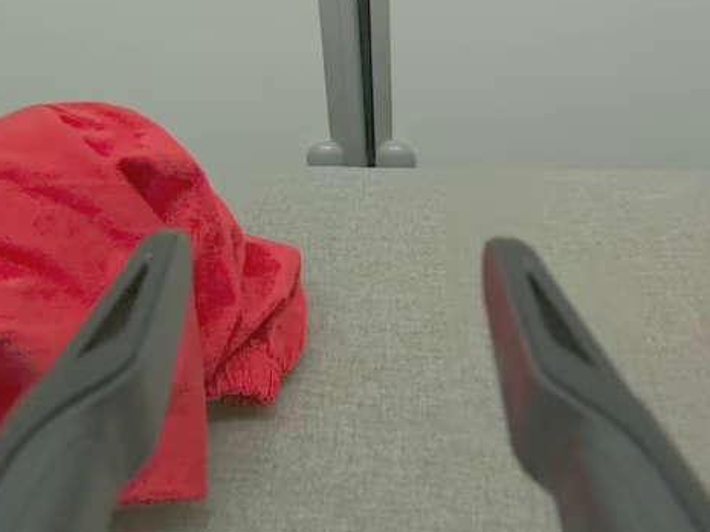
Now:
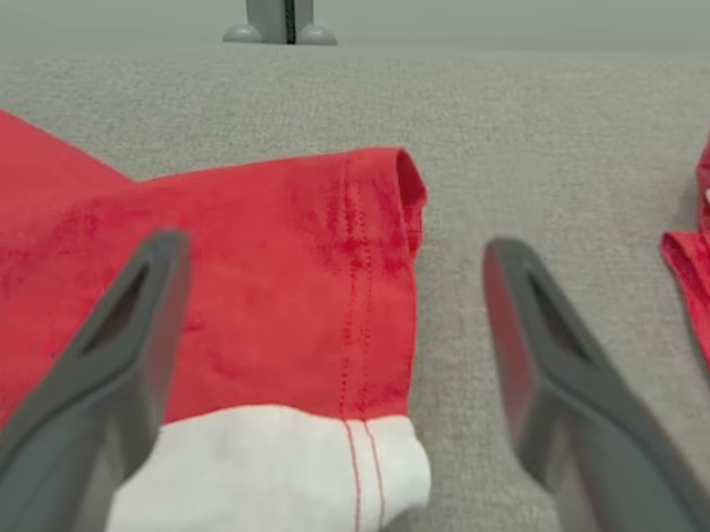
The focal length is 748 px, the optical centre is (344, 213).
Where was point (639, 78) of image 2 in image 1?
out of view
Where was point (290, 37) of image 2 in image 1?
[371, 153]
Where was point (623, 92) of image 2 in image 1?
[704, 212]
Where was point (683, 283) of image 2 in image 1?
out of view
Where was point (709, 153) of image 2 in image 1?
out of view
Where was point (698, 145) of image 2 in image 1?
out of view
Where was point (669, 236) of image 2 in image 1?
out of view
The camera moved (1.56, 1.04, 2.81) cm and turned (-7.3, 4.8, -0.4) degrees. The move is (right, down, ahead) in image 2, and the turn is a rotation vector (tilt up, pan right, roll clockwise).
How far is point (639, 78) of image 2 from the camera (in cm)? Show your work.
Match in image 1: out of view, so can't triangulate
Depth ≈ 38.5 cm
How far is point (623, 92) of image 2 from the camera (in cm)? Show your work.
Match in image 1: (704, 212)
Lens distortion: small
Corrected for the turn = (704, 212) rotated by (7.3, -4.8, 0.4) degrees = (632, 120)
Shift in y = 120 - 92 = 28 px
Pixels from centre = 120 - 213 = -93 px
Depth = (focal length · move down - pixels from centre · move ahead) / shift = (748 · 1.04 - (-93) · 2.81) / 28 = (777.92 - (-261.33)) / 28 = 1039.25 / 28 = 37.1 cm
